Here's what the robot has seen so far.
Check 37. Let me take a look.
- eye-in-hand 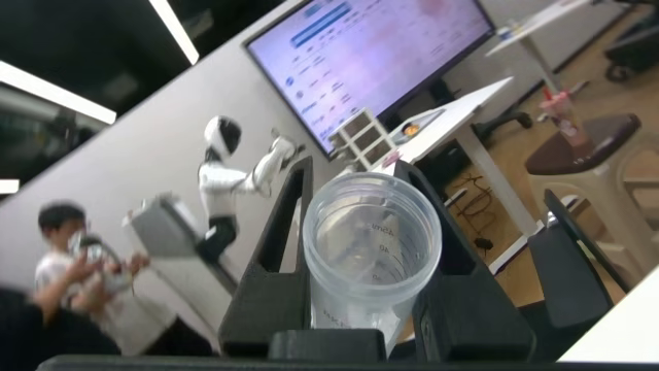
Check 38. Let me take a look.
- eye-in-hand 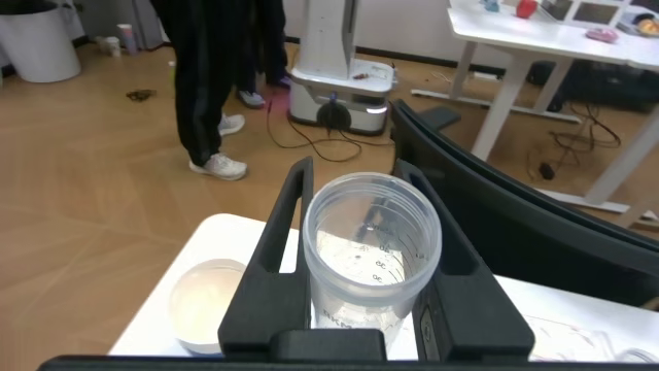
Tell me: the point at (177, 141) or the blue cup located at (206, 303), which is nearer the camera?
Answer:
The blue cup located at (206, 303)
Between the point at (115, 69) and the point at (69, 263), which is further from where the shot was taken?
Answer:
The point at (115, 69)
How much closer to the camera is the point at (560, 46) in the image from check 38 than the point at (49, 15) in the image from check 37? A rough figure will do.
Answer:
7 feet
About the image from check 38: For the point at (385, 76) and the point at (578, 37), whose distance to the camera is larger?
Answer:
The point at (385, 76)
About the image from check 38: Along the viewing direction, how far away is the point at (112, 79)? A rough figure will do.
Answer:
Approximately 7 feet
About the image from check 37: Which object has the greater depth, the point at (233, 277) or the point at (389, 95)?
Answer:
The point at (389, 95)
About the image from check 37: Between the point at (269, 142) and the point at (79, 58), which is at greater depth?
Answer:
The point at (79, 58)
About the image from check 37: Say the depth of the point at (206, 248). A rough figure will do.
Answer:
Approximately 6 feet
